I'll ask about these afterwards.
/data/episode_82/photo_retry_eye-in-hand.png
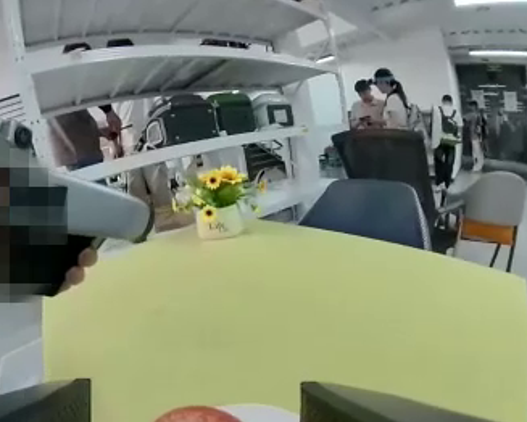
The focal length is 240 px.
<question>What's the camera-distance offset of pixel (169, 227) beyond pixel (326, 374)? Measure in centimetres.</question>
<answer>88.1 cm.</answer>
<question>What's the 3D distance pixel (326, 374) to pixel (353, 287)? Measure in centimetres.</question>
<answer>17.0 cm.</answer>
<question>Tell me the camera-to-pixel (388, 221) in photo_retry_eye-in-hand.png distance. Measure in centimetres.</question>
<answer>73.6 cm.</answer>
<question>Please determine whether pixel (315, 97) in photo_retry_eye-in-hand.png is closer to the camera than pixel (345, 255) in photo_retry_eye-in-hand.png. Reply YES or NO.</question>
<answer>NO.</answer>
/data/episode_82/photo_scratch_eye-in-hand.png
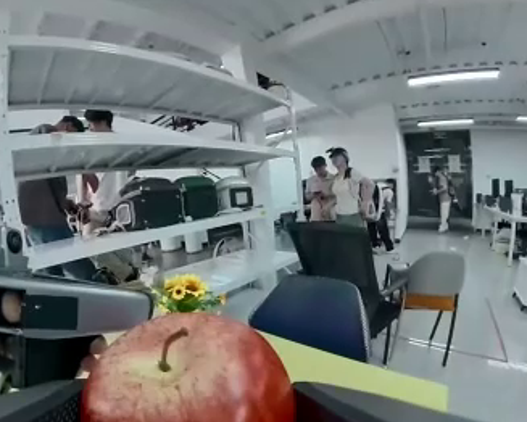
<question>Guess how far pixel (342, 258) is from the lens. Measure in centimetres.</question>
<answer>117.9 cm.</answer>
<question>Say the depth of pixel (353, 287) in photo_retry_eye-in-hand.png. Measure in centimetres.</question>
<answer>36.2 cm.</answer>
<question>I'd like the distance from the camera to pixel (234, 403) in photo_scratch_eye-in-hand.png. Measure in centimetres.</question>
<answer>5.4 cm.</answer>
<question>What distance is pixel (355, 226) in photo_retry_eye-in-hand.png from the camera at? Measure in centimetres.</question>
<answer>78.4 cm.</answer>
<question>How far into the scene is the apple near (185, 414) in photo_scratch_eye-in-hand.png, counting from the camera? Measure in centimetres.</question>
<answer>4.8 cm.</answer>
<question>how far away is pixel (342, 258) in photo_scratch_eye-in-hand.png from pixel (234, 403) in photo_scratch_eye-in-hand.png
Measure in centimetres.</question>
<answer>120.0 cm.</answer>
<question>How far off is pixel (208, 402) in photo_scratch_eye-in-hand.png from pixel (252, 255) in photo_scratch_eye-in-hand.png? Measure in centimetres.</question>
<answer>217.8 cm.</answer>
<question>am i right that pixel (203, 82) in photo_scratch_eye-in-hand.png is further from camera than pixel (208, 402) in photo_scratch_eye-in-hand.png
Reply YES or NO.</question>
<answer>YES.</answer>
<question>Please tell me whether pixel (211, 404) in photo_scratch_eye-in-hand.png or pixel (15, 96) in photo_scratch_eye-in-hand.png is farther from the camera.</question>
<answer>Pixel (15, 96) in photo_scratch_eye-in-hand.png.</answer>
